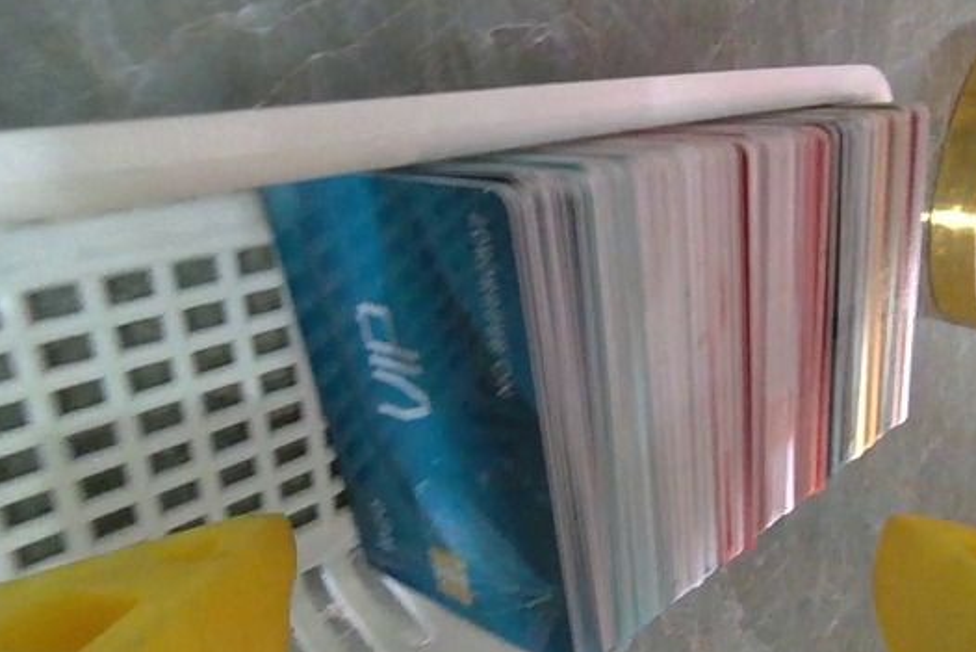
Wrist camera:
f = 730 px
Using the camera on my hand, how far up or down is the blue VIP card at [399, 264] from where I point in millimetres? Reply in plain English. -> In end-effector coordinates, the vertical delta from the gripper's pointing axis to the blue VIP card is 28 mm up.
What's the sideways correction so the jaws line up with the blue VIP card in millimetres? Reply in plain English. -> Relative to the jaws, the side-to-side position of the blue VIP card is 27 mm left.
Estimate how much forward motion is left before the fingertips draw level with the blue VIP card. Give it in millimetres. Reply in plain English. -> Counting only the direction the gripper points, the blue VIP card is ahead of the jaw tips by 27 mm.
